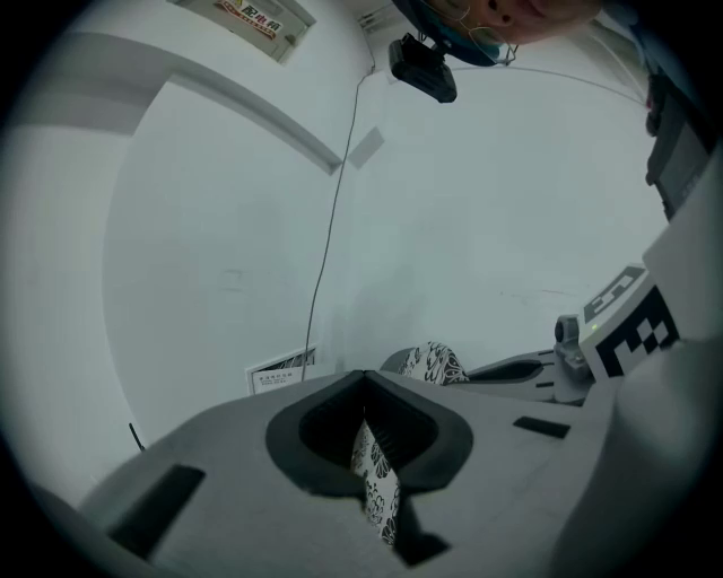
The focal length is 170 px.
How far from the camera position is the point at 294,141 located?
45.6cm

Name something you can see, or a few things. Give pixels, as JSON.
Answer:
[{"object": "patterned fabric", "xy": [375, 481]}]

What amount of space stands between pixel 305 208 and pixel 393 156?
44.1 cm

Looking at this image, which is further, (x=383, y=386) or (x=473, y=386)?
(x=473, y=386)

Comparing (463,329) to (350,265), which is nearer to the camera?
(463,329)

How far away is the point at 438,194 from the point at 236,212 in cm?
64.7

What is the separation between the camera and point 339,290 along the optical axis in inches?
28.28

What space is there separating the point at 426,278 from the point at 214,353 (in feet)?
2.23

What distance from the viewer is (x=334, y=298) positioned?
28.18 inches

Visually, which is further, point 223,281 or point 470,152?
point 470,152

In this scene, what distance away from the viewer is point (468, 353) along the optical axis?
0.50 meters

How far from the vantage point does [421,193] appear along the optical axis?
57.6cm

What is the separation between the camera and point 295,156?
0.48 meters

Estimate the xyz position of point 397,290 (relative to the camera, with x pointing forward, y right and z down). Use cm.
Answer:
(62.6, 12.7, 1.0)

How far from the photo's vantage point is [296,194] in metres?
0.52

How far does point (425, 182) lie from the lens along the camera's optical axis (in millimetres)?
567

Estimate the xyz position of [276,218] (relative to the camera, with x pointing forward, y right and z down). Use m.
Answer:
(0.470, -0.265, -0.214)

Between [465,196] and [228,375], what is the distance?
0.93 metres
